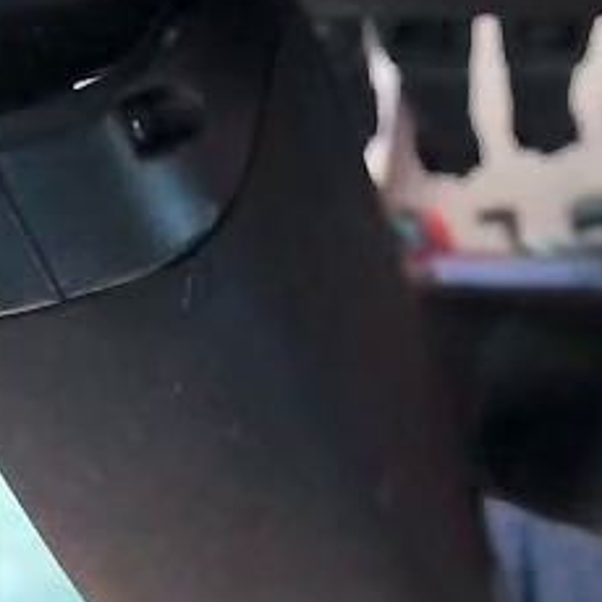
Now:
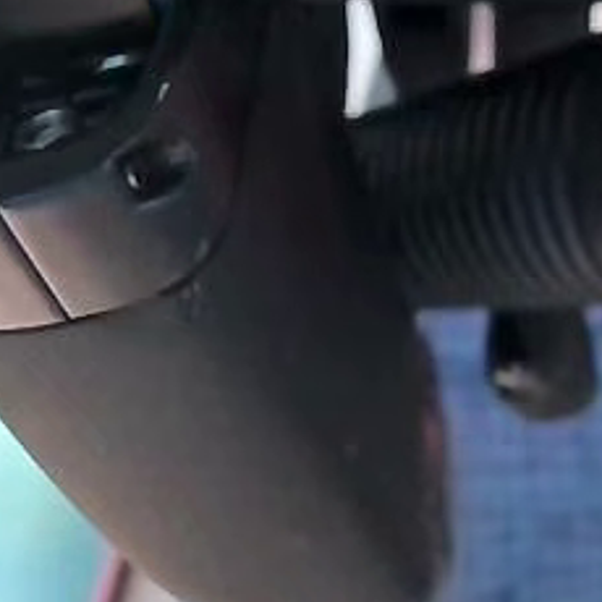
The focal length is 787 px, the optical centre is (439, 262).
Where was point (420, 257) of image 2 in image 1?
moved
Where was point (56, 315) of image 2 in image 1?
on the gripper
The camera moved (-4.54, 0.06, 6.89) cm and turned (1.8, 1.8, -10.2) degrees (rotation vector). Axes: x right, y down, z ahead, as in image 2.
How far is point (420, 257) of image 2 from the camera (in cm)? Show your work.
Same point in image 1: it moved, so can't triangulate
Depth ≈ 7.7 cm
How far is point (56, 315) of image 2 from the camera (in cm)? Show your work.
Same point in image 1: it moves with the camera, so can't triangulate
Depth ≈ 5.8 cm
